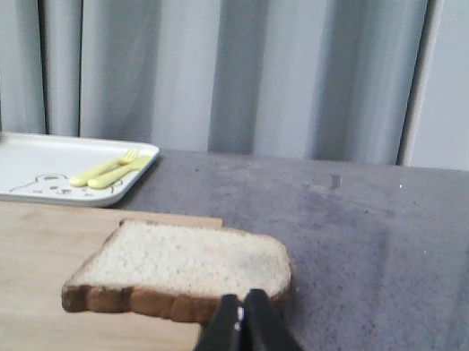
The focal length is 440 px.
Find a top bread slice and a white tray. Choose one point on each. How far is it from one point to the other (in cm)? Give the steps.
Top bread slice: at (153, 269), depth ≈ 29.2 cm
White tray: at (25, 167), depth ≈ 58.1 cm
Difference in the image plane ≈ 24.0 cm
Depth difference = 58.1 - 29.2 = 28.9 cm
Distance = sqrt(difference in the image plane^2 + depth difference^2) = sqrt(24.0^2 + 28.9^2) = 37.6 cm
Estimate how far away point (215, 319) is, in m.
0.10
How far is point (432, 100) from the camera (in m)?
0.70
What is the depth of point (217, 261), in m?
0.31
